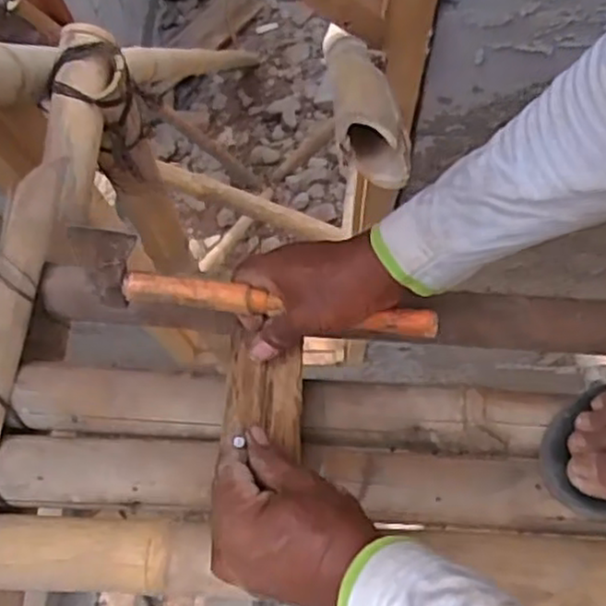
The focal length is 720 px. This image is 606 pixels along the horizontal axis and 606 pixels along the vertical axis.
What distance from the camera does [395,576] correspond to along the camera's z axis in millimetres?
369

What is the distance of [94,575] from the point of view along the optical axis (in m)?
0.545

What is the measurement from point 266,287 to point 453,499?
0.217m

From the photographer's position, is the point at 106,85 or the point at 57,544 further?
the point at 106,85

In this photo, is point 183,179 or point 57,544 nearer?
point 57,544

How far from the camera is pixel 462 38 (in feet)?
1.963

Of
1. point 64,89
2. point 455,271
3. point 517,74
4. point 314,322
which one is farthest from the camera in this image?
point 64,89

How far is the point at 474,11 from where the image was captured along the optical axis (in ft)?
1.858

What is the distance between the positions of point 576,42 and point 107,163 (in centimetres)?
55.0

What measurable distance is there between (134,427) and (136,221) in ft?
2.048

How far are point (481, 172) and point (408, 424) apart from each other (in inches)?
9.18

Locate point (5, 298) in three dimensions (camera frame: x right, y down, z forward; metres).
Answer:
(-0.243, -0.004, 0.600)

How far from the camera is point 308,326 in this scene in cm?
52.8

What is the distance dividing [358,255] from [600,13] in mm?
299

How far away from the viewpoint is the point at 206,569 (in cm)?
54.1

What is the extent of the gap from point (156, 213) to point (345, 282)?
28.33 inches

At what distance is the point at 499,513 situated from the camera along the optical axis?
54.6 centimetres

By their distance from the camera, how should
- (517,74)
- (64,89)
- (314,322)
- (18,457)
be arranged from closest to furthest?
(314,322) → (18,457) → (517,74) → (64,89)

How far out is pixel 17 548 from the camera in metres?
0.551

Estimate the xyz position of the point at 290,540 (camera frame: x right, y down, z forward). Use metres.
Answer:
(-0.007, 0.131, 0.402)

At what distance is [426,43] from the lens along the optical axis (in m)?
0.596

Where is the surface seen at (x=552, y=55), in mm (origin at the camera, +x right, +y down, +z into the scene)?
(222, -220, 621)
